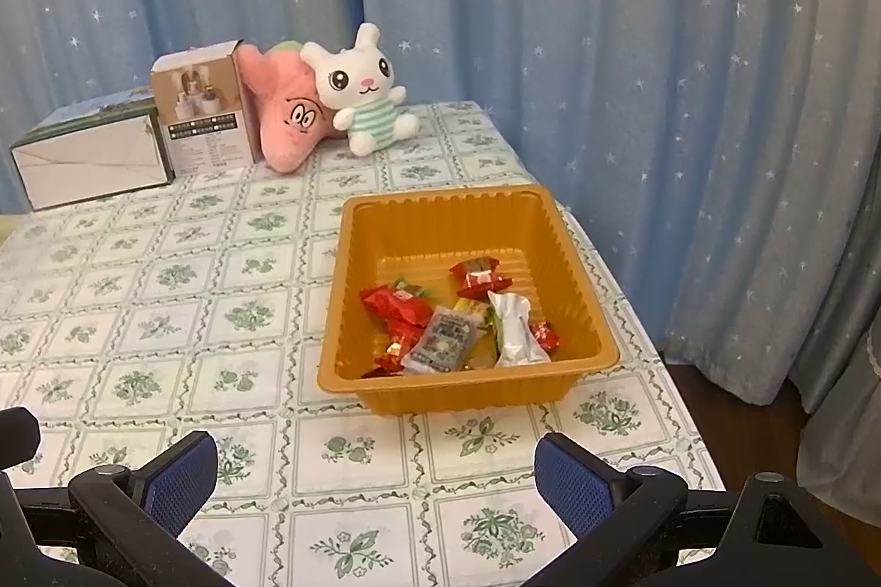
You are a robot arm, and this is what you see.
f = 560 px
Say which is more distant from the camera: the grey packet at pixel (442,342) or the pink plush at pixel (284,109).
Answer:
The pink plush.
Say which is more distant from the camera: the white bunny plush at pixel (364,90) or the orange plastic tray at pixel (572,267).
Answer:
The white bunny plush.
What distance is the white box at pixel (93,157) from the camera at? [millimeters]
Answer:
Around 780 mm.
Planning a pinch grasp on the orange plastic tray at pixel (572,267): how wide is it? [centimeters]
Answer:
Around 21.3 cm.
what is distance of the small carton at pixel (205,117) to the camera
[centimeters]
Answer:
Around 78.1 cm.
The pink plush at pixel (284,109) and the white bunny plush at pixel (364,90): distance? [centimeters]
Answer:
Around 12.5 cm.
